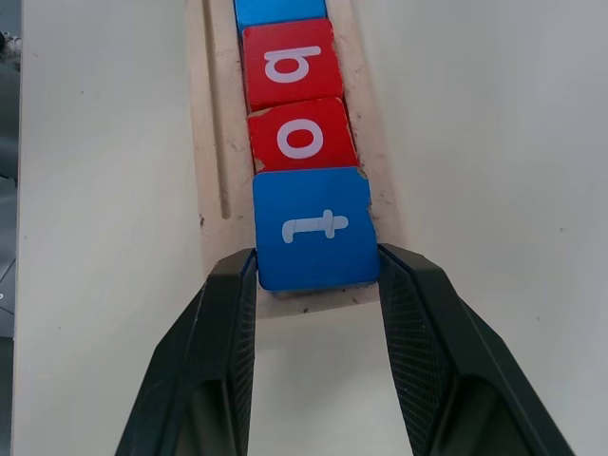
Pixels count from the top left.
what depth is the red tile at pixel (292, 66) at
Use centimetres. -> 10.9 cm.
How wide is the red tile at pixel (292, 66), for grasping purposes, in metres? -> It's about 0.027 m across.
